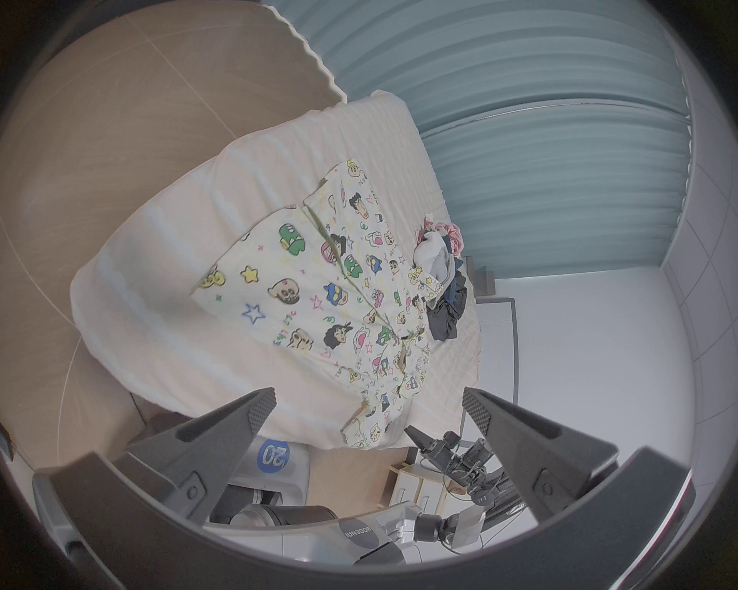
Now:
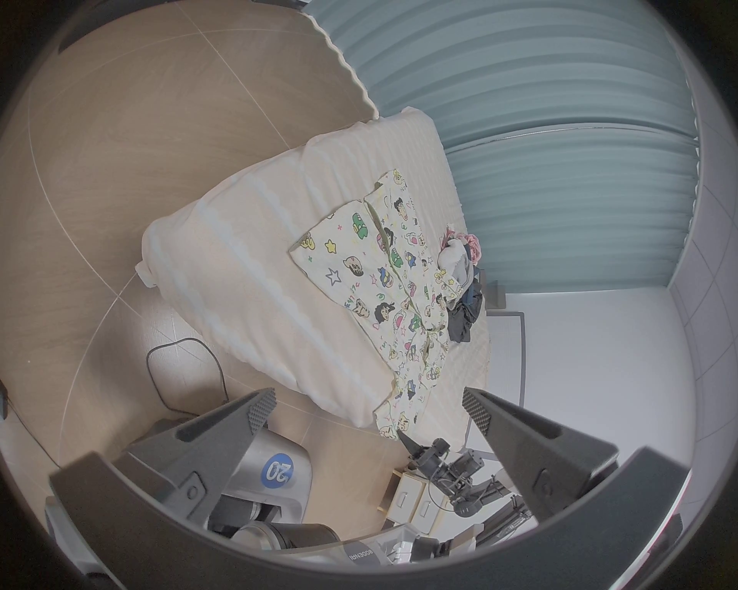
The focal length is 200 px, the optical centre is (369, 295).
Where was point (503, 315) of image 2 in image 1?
[493, 302]
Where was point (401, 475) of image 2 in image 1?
[398, 471]
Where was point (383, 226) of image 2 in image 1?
[329, 232]
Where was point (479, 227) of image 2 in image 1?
[464, 212]
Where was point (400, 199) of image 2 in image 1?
[358, 195]
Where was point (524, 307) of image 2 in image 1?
[514, 292]
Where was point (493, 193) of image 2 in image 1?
[476, 176]
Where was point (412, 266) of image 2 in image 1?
[377, 271]
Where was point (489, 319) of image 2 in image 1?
[478, 307]
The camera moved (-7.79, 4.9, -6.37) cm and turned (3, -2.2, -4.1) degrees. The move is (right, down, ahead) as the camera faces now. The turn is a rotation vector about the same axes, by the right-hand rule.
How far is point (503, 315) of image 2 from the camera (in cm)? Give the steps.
Match in image 1: (493, 302)
Lens distortion: too large to triangulate
Estimated depth ≈ 194.2 cm
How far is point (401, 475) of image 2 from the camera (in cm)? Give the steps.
Match in image 1: (398, 471)
Lens distortion: too large to triangulate
Estimated depth ≈ 122.6 cm
